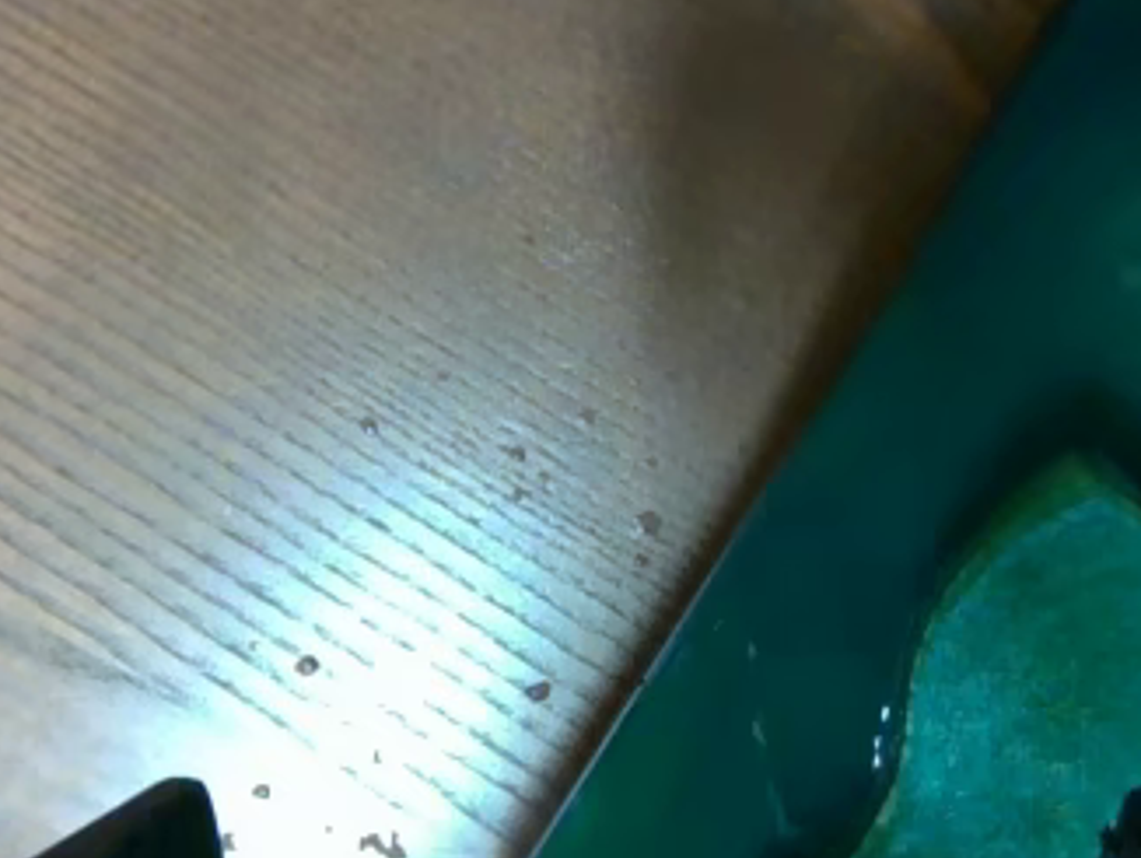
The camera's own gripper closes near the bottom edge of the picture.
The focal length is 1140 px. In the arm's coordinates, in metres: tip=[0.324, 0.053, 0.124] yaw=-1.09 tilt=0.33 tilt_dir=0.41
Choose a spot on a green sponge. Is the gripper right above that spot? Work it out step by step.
Green sponge: at (1111, 674)
Where the gripper would land: (643, 529)
Gap right in the picture ≈ 0.083 m
Gap up in the picture ≈ -0.020 m
Picture right, in the arm's axes = (cos(yaw), sin(yaw)) = (cos(-1.09), sin(-1.09)) = (0.462, -0.887)
Picture up, in the arm's axes = (-sin(yaw), cos(yaw)) = (0.887, 0.462)
Move = gap right × picture right + gap up × picture up = 0.083 × (0.462, -0.887) + (-0.020) × (0.887, 0.462) = (0.021, -0.083) m
Goal = tip + move = (0.324, 0.053) + (0.021, -0.083) = (0.345, -0.030) m
Distance to move = √(0.021² + (-0.083)²) = 0.086 m
Lined up (within 0.02 m)? 0.086 ≥ 0.02, so no
